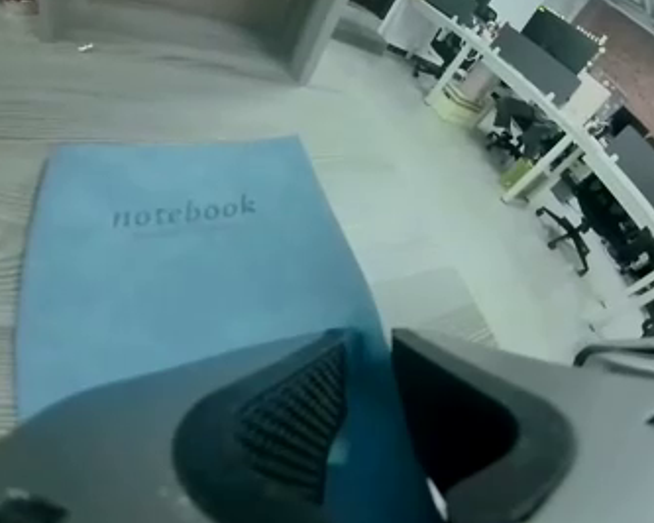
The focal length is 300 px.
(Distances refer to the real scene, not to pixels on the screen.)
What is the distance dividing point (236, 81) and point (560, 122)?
79.83 inches

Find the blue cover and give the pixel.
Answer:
[169, 254]

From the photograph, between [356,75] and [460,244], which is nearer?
[460,244]

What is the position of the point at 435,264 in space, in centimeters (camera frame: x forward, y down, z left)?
(21.7, 0.4, -8.1)

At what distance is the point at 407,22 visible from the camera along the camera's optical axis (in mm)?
2434

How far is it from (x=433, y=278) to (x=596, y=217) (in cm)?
246.0

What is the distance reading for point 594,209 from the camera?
169.7 centimetres

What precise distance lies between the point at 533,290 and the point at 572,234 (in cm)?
84.9

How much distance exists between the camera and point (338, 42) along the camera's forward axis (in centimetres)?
227.0

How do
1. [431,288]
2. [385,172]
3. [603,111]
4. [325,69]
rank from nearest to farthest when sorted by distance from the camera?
1. [431,288]
2. [385,172]
3. [325,69]
4. [603,111]

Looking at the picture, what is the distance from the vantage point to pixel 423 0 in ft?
6.536

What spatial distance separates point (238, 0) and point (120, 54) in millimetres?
178

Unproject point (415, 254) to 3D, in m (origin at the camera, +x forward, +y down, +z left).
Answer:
(0.215, -0.004, -0.065)

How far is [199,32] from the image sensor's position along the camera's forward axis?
25.4 centimetres

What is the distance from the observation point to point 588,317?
5.493 feet

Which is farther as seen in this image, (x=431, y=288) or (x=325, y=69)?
(x=325, y=69)

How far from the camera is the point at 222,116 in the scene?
0.207 meters

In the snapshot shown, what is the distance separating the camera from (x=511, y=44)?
1.504m
